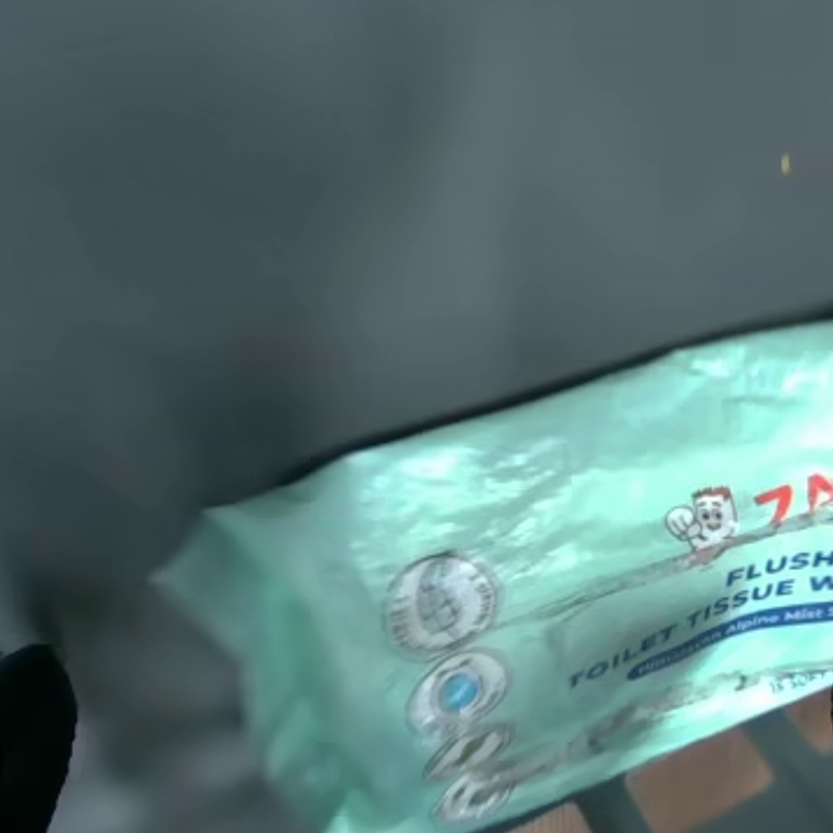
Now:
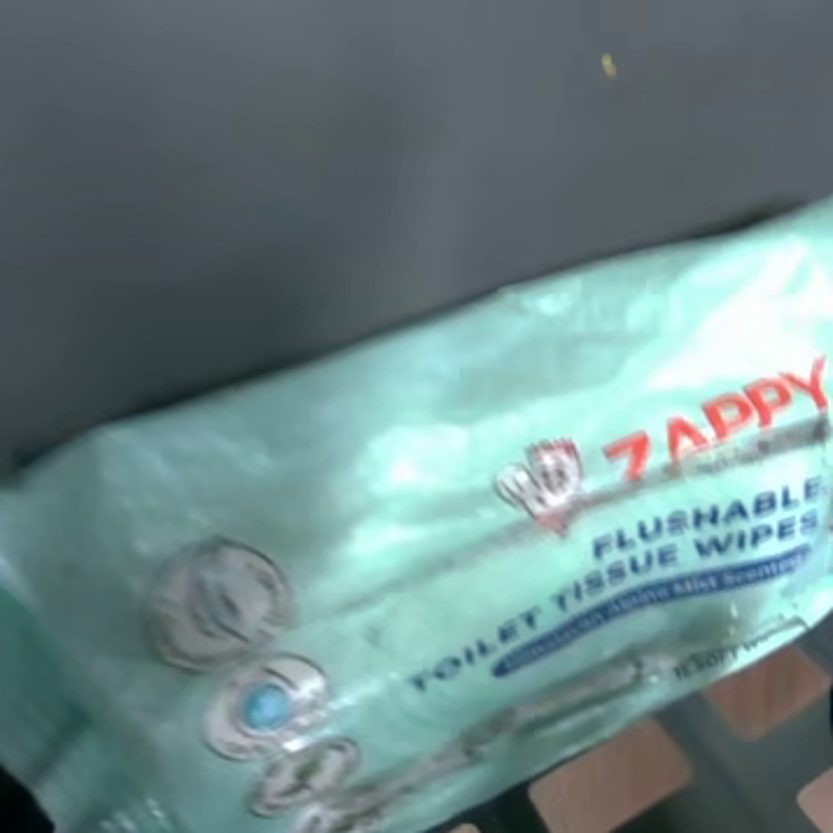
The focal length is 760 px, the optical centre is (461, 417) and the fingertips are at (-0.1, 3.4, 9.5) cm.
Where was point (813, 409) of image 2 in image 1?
out of view
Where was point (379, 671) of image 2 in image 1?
[547, 669]
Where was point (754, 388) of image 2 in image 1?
out of view
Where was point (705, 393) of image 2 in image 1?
out of view
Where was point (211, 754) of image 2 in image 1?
[408, 729]
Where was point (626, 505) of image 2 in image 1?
[765, 545]
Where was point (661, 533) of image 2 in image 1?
[785, 569]
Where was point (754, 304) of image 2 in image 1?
out of view
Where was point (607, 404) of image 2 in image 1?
[761, 459]
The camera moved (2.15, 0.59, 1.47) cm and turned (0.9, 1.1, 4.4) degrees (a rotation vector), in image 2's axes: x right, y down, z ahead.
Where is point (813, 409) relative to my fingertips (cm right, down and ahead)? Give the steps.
Same point in image 1: out of view, so can't triangulate
Depth by eye: about 9.6 cm
Right of the camera = (x - centre x) * depth / focal length = (813 - 461) * 9.6 / 760 = 4.4 cm
Down from the camera = (y - centre y) * depth / focal length = (409 - 417) * 9.6 / 760 = -0.1 cm
Offset = (right, down, depth) - fingertips = (4.4, -0.1, 9.6) - (-0.1, 3.4, 9.5) = (4.5, -3.5, 0.1) cm
Between the fingers? no
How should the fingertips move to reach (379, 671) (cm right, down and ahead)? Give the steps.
Same point in image 1: (547, 669)
Lens distortion: small
With the camera's turn undone = (547, 669) rotated by (-0.9, -1.1, -4.4) degrees = (552, 675)
Shift in x = 552 - 379 = 173 px
Pixels from centre = 552 - 461 = 91 px
Depth = (focal length * move right - pixels from centre * move ahead) / shift = (760 * 2.15 - 91 * 1.47) / 173 = (1634 - 133.77) / 173 = 1500.23 / 173 = 8.7 cm
Right of the camera = (x - centre x) * depth / focal length = (379 - 461) * 8.7 / 760 = -0.9 cm
Down from the camera = (y - centre y) * depth / focal length = (671 - 417) * 8.7 / 760 = 2.9 cm
Offset = (right, down, depth) - fingertips = (-0.9, 2.9, 8.7) - (-0.1, 3.4, 9.5) = (-0.8, -0.5, -0.8) cm
Between the fingers? yes
